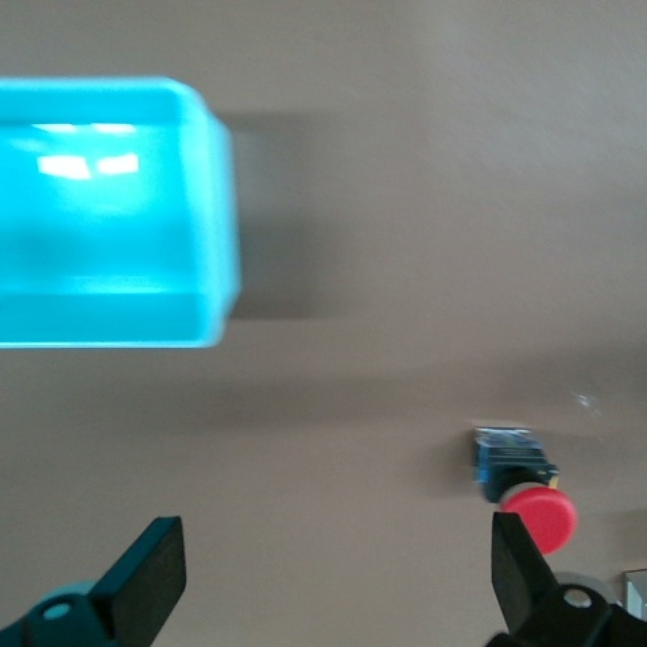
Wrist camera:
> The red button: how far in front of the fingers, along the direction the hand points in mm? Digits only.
86
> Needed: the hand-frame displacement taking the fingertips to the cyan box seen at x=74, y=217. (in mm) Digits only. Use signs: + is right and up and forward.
-151, +112, +125
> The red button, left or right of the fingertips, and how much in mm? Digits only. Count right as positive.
+88
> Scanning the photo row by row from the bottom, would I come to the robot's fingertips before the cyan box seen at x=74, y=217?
yes
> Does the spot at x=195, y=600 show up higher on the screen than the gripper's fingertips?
no
